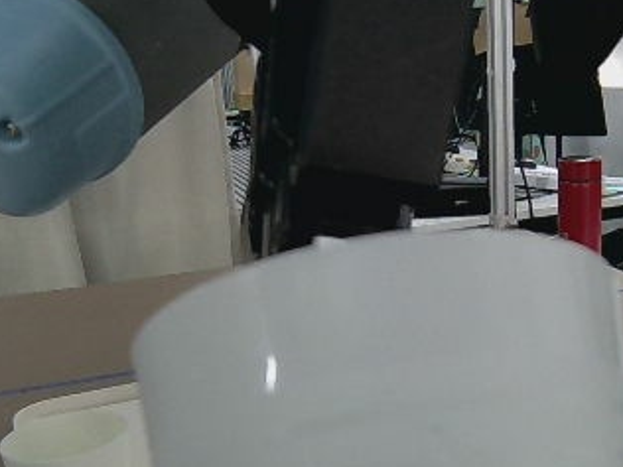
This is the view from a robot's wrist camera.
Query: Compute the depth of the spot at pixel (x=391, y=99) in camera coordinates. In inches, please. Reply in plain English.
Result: The camera is separated from the spot at pixel (x=391, y=99) by 10.0 inches.
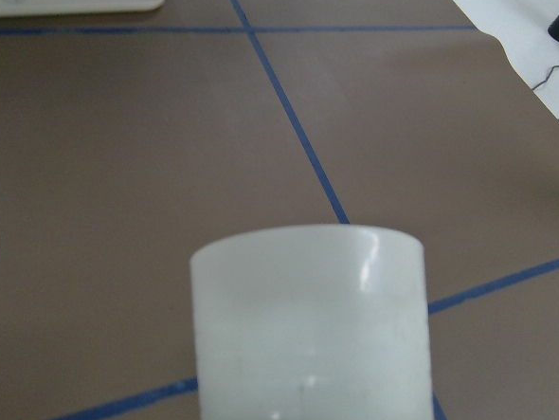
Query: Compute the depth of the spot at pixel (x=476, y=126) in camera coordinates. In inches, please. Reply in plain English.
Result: The camera is separated from the spot at pixel (x=476, y=126) by 22.2 inches.
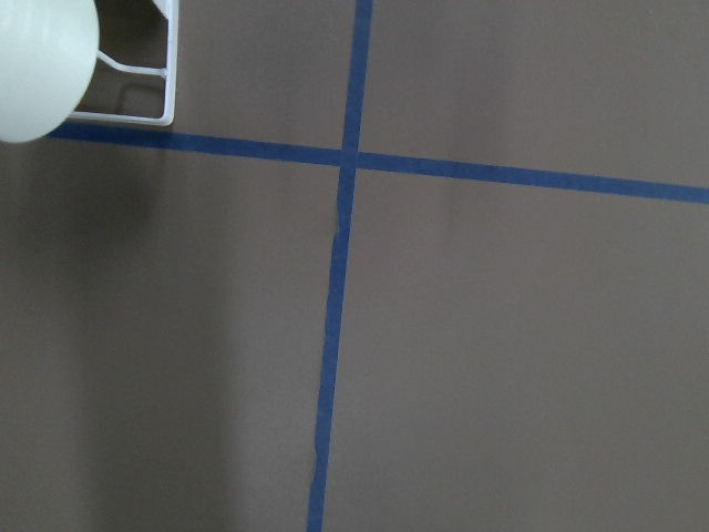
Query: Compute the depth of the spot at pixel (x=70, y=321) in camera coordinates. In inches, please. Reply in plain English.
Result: The camera is separated from the spot at pixel (x=70, y=321) by 11.9 inches.
